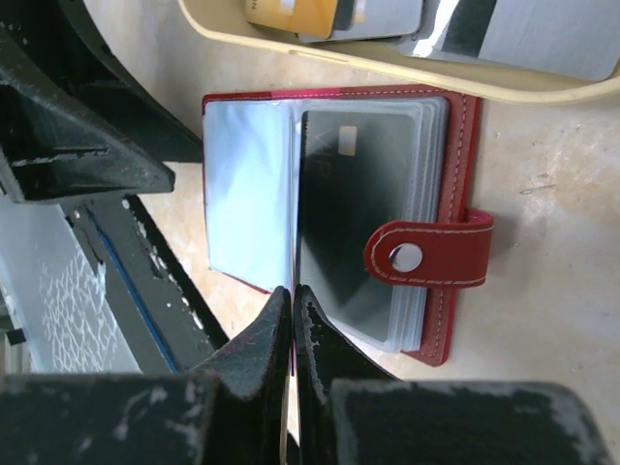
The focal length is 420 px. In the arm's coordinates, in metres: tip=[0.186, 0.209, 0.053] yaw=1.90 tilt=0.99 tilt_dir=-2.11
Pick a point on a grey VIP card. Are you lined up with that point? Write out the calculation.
Grey VIP card: at (386, 18)
Going straight down, the gripper lands at: (346, 276)
Offset right in the image ≈ 0.015 m
Offset up in the image ≈ 0.094 m
Image right, in the arm's axes = (cos(yaw), sin(yaw)) = (cos(1.90), sin(1.90)) = (-0.323, 0.946)
Image up, in the arm's axes = (-sin(yaw), cos(yaw)) = (-0.946, -0.323)
Move = offset right · image right + offset up · image up = 0.015 · (-0.323, 0.946) + 0.094 · (-0.946, -0.323) = (-0.094, -0.016) m
Goal = tip + move = (0.186, 0.209) + (-0.094, -0.016) = (0.092, 0.193) m
Length of the move = √((-0.094)² + (-0.016)²) = 0.095 m
Lined up (within 0.02 m)? 0.095 ≥ 0.02, so no
